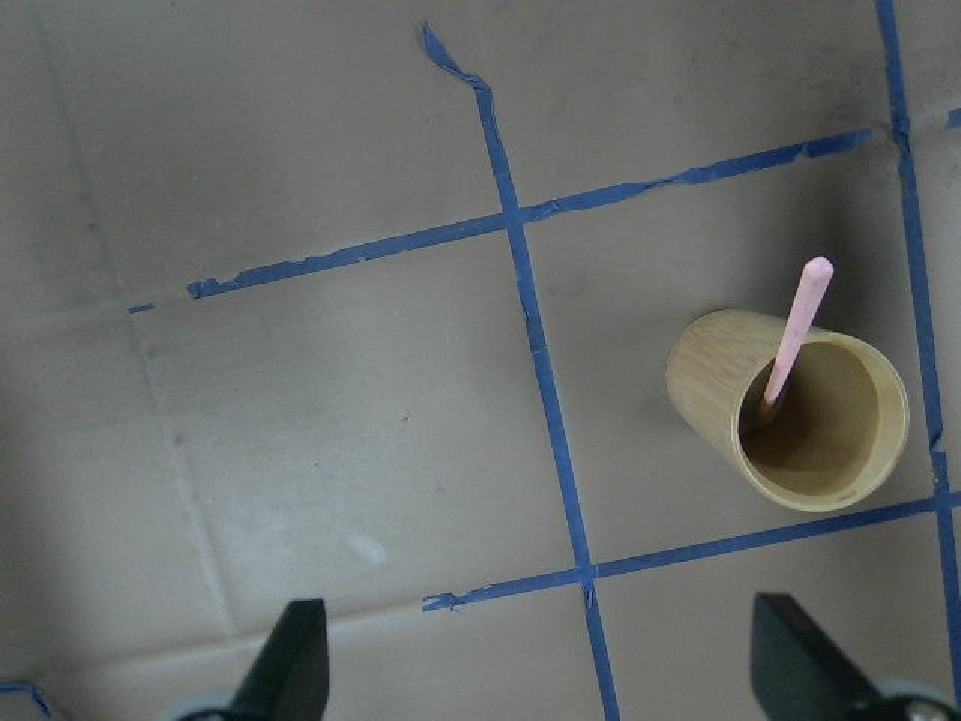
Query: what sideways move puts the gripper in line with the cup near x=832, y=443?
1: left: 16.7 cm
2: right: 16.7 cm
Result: 2
